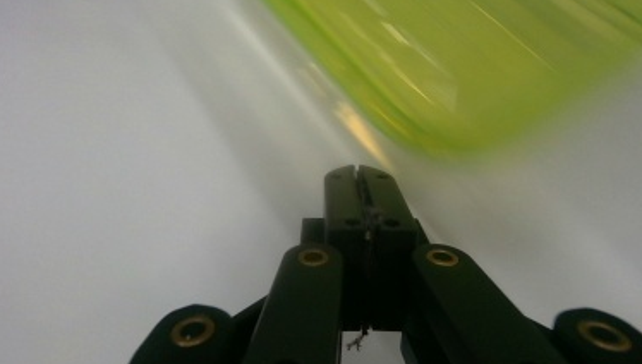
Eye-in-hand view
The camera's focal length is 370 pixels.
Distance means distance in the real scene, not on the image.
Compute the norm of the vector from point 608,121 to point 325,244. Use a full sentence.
The estimated distance from point 325,244 to point 608,121 is 128 millimetres.
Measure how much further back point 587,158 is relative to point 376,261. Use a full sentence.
The difference in camera distance, point 587,158 minus point 376,261, is 54 millimetres.
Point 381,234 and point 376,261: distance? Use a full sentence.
The estimated distance from point 376,261 to point 381,234 is 6 millimetres.
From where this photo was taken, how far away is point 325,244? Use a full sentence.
The image puts point 325,244 at a depth of 77 millimetres.
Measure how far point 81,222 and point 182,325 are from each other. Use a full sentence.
In the real scene, point 81,222 and point 182,325 are separated by 84 millimetres, point to point.
